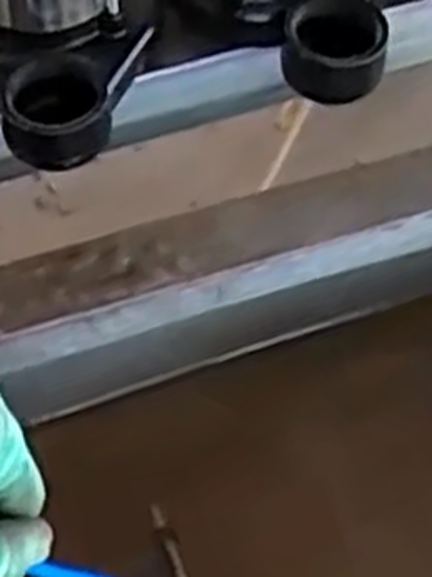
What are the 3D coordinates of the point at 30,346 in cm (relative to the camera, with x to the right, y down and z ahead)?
(-9.2, 2.8, 56.8)

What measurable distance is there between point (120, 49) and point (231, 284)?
14.4cm

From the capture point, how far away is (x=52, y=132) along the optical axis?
1.869 feet

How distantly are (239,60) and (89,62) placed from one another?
9.7 centimetres

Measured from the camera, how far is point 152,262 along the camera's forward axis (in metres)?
0.58

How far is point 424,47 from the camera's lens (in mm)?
716

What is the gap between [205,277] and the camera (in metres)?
0.59

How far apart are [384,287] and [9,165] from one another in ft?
0.75

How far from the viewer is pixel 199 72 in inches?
25.76

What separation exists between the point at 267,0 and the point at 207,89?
65mm

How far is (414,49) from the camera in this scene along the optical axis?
717 millimetres

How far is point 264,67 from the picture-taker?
2.201 feet

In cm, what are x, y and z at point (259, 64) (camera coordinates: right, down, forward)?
(2.6, -13.2, 66.7)

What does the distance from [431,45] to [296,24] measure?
128 millimetres

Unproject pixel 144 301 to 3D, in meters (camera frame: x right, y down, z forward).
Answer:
(-0.036, 0.006, 0.579)

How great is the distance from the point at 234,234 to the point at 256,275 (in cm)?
2.4

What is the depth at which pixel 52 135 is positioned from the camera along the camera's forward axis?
1.868 feet
